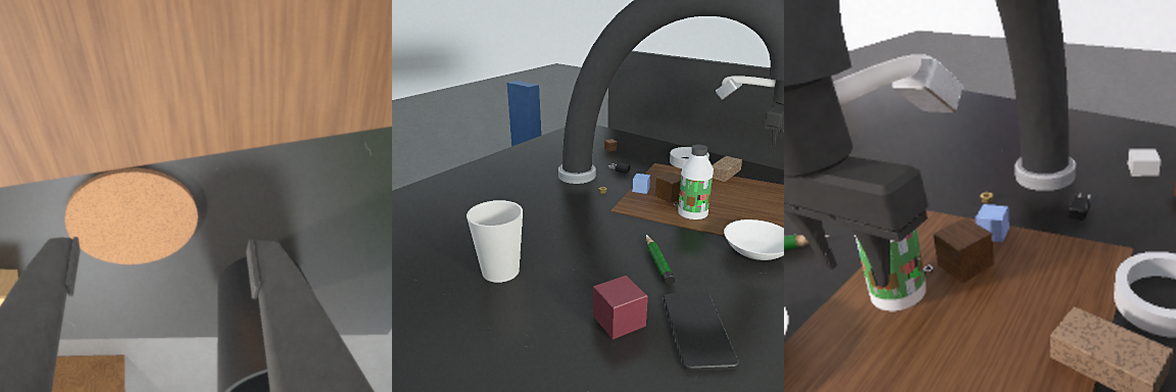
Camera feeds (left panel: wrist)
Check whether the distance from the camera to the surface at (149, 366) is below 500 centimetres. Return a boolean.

true

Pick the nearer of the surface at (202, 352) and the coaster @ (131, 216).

Pretty sure it's the coaster @ (131, 216).

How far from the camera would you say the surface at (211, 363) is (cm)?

Somewhere near 226.6 centimetres.

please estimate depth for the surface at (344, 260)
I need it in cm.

That's 38.7 centimetres.

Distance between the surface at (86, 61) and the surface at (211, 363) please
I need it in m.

Estimated: 2.176 metres.

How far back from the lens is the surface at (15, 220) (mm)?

320 millimetres or so.

